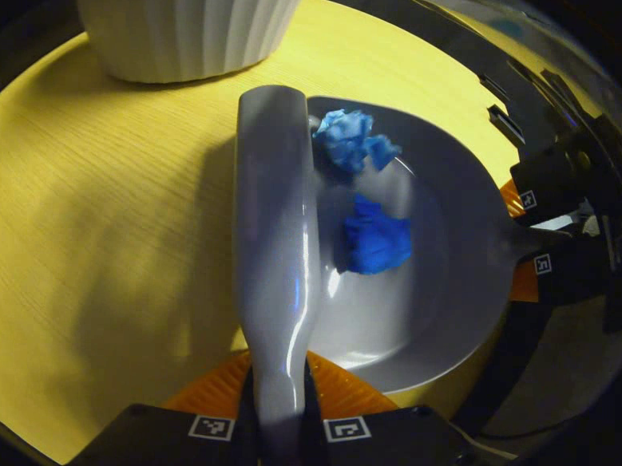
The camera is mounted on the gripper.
> Is point (104, 212) more distant from the camera than 98 millimeters? True or false?
true
> Find the yellow counter and give the pixel.
(75, 227)
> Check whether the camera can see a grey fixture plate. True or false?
false
